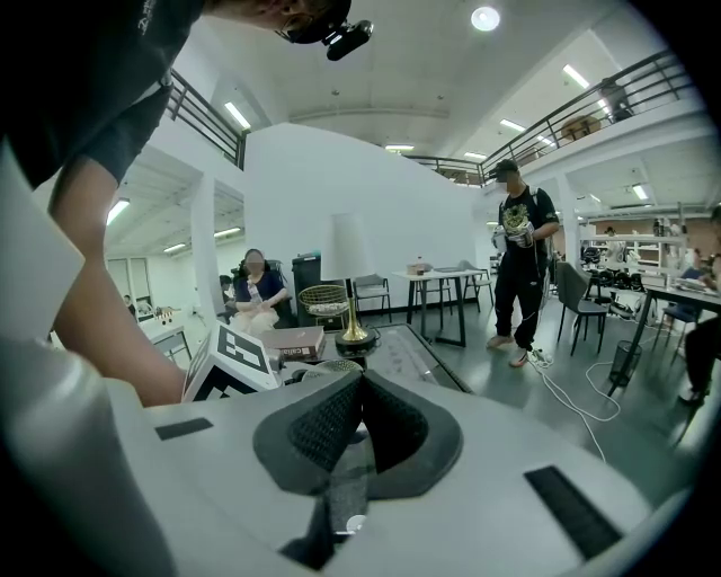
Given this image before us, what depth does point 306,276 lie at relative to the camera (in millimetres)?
1905

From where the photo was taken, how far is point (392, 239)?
260.9cm

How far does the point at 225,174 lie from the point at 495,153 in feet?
20.19

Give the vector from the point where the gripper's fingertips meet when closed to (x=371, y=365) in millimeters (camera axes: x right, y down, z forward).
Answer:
(32, 145, 310)

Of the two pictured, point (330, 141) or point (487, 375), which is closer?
point (487, 375)

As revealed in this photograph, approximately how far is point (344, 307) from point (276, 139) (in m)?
3.16

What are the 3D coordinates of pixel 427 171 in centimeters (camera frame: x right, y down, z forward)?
(110.3, -195.3, 243.8)

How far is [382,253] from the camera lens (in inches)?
103.68

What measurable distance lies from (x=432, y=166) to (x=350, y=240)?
5.38 m

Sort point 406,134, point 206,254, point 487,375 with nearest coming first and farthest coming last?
point 487,375
point 206,254
point 406,134

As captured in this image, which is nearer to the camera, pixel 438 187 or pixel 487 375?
pixel 487 375

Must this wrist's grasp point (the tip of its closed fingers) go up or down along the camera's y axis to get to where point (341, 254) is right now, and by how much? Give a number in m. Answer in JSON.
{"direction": "up", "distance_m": 0.140}

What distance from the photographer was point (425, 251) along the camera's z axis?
2663 millimetres

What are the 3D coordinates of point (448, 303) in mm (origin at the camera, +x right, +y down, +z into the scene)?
(1484, 261, 2717)

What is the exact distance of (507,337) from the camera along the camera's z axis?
4.659 ft

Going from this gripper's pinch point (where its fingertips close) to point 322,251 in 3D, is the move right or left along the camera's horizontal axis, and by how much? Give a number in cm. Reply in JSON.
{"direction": "left", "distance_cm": 10.0}

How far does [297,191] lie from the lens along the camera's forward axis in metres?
2.41

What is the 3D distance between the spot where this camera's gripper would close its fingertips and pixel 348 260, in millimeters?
344

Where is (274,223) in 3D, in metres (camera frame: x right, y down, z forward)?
(-1.400, -1.039, 2.476)

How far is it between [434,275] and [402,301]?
1430 millimetres

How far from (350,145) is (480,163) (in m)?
4.26

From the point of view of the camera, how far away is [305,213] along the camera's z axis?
247.7 centimetres

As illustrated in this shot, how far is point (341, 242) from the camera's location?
424 millimetres

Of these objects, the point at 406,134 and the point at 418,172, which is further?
the point at 406,134

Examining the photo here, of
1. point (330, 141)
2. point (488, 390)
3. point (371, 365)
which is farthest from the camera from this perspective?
point (330, 141)

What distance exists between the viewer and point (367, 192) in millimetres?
2464

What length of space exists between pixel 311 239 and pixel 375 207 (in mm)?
1114
